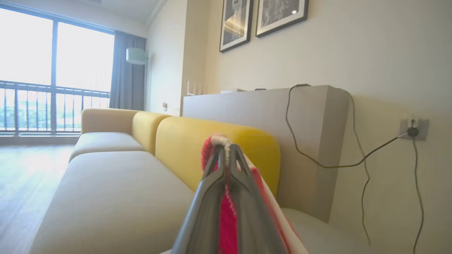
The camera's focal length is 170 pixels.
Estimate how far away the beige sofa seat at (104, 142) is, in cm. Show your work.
True size: about 56.2 cm
Edge pixels: (74, 147), (133, 139)
Size in the image = sqrt((133 - 74)^2 + (147 - 139)^2) = 60 px
Distance = focal length * true size / size in the image = 170 * 56.2 / 60 = 159.2 cm
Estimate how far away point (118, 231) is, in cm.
51.9
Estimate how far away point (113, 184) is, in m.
0.792
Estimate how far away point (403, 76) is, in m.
0.692
